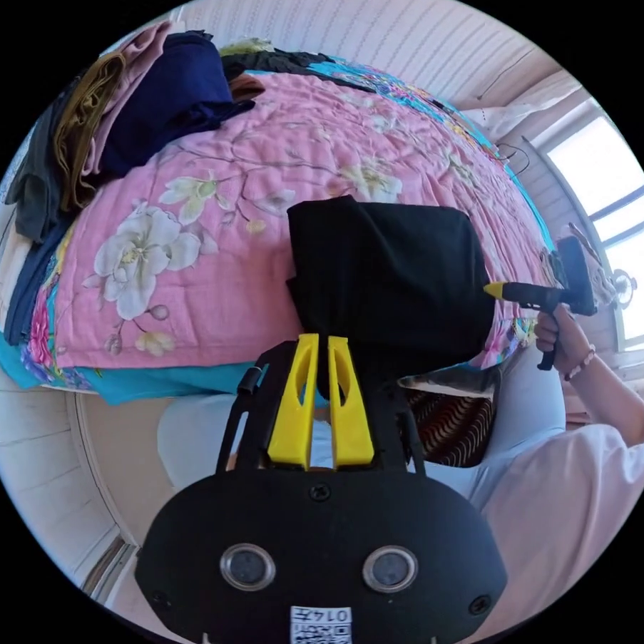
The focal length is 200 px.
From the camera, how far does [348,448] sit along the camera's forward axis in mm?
60

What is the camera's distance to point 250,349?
7.44 inches

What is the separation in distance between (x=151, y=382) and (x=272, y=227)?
0.747 feet

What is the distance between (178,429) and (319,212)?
0.267 metres

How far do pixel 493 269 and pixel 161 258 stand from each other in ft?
1.683

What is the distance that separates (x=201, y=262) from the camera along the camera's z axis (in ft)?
0.562

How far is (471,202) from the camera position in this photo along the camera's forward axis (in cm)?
34.8

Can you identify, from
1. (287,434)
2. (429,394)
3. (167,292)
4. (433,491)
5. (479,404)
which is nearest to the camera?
(433,491)

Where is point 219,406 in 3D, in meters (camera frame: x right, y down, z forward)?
(-0.110, 0.088, 0.187)

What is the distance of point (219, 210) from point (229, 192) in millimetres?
29

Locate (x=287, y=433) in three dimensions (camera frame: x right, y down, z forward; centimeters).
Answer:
(-1.3, 4.0, 6.5)

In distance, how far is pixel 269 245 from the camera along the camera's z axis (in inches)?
7.63

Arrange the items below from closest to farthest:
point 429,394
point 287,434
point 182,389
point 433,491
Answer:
point 433,491 → point 287,434 → point 182,389 → point 429,394

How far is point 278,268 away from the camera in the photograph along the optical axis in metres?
0.194

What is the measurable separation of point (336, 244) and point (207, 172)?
190 mm

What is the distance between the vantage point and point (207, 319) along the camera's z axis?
17.4cm

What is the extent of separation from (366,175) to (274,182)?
139 mm

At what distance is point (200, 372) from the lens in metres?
0.185

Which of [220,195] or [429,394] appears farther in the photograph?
[429,394]

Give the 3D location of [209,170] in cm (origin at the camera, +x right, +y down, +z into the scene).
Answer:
(-13.9, -18.8, 18.5)

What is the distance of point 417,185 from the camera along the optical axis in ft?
0.929

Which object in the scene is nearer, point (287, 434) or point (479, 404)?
point (287, 434)
